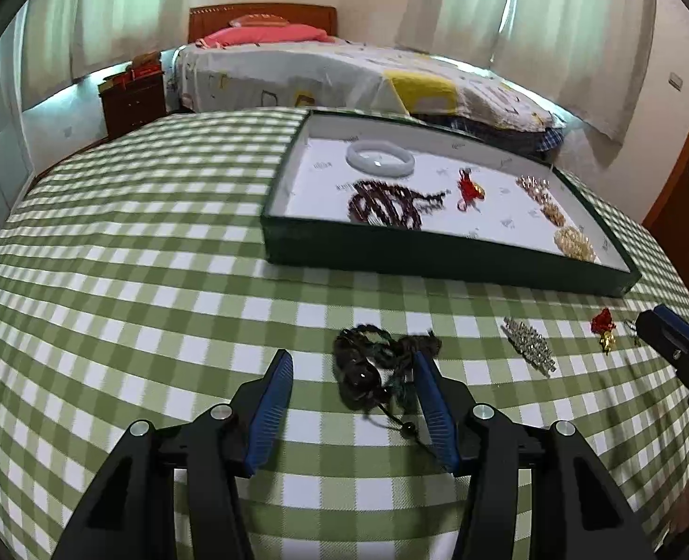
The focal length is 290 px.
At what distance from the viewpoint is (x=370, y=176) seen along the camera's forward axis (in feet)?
0.813

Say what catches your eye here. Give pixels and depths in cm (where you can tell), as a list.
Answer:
- dark cord necklace (378, 366)
- green checked tablecloth (167, 264): 15.9 cm

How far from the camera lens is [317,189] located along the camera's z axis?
0.736 ft

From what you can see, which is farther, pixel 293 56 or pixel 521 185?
pixel 293 56

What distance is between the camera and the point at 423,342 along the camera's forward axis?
0.138 metres

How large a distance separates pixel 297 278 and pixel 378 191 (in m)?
0.104

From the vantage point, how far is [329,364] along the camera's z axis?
0.130m

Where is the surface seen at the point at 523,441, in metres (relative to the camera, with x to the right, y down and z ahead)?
(0.050, 0.045, 0.061)

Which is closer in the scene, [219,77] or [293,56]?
[293,56]

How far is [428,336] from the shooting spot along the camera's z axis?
142 mm

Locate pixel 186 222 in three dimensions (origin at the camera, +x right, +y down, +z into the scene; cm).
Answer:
(-11.6, -4.2, 18.7)

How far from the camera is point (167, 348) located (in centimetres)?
12.3

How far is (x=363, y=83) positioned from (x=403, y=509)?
577 mm

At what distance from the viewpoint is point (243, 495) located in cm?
8.5

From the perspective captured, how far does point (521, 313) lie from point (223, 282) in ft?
0.611

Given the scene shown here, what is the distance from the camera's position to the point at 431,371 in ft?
0.320

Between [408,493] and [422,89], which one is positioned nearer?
[408,493]

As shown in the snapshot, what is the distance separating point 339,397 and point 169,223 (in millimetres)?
172
